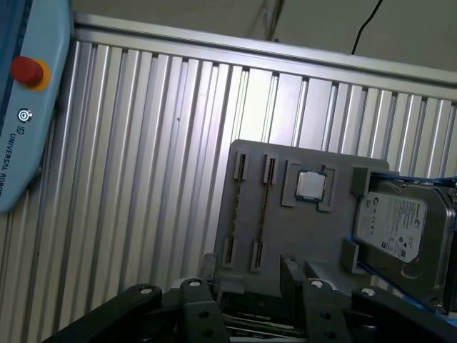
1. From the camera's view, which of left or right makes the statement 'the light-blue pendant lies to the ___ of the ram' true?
left
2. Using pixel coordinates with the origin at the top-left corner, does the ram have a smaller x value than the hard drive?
yes
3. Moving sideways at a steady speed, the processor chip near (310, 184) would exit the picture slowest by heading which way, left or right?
left
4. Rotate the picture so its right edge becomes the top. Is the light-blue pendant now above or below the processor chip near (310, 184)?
below
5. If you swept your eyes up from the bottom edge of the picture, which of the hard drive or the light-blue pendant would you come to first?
the hard drive
